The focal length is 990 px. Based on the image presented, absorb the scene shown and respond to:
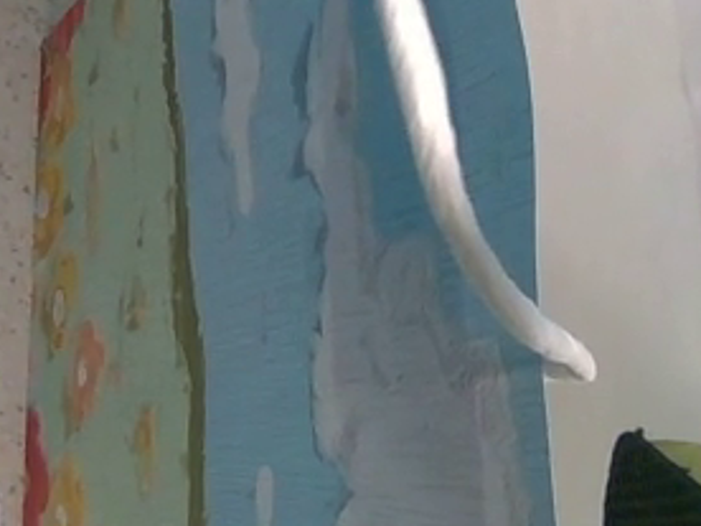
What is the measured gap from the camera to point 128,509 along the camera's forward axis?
0.862ft

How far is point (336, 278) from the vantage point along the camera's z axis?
0.173 meters

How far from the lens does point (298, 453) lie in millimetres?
185

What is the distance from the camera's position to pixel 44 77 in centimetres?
36.9

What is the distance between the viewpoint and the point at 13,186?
37.0 cm

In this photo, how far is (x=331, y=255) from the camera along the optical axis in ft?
0.570

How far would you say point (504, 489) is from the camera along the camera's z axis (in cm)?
14.0

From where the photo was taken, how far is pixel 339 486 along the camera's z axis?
17.3 centimetres
